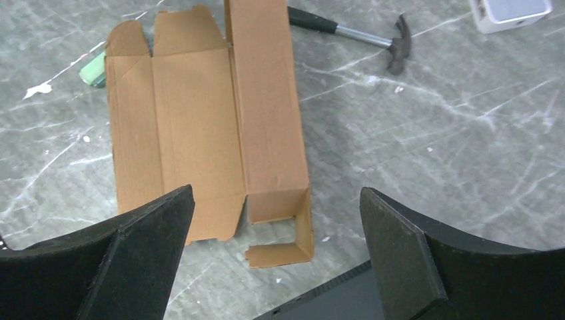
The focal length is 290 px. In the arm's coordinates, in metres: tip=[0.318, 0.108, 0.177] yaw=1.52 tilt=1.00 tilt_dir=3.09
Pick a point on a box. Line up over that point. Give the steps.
Box: pixel (206, 126)
Spot straight below the gripper: (281, 195)
Error right in the image ≈ -0.088 m
Error up in the image ≈ 0.078 m
Image right, in the arm's axes = (cos(yaw), sin(yaw)) = (cos(1.52), sin(1.52)) = (0.051, 0.999)
Image up, in the arm's axes = (-sin(yaw), cos(yaw)) = (-0.999, 0.051)
Move = error right * image right + error up * image up = -0.088 * (0.051, 0.999) + 0.078 * (-0.999, 0.051) = (-0.082, -0.084) m
Goal = tip + move = (0.318, 0.108) + (-0.082, -0.084) = (0.236, 0.024) m
Distance to move = sqrt((-0.082)^2 + (-0.084)^2) = 0.117 m
Lined up already (within 0.02 m)? 0.117 >= 0.02, so no
